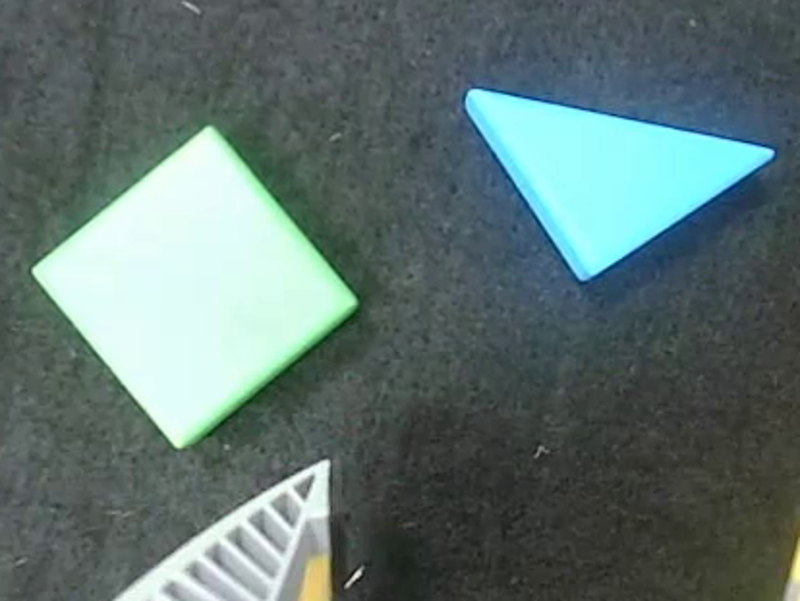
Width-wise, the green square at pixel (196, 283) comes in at 35 millimetres.
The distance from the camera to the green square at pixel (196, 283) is 131 millimetres.
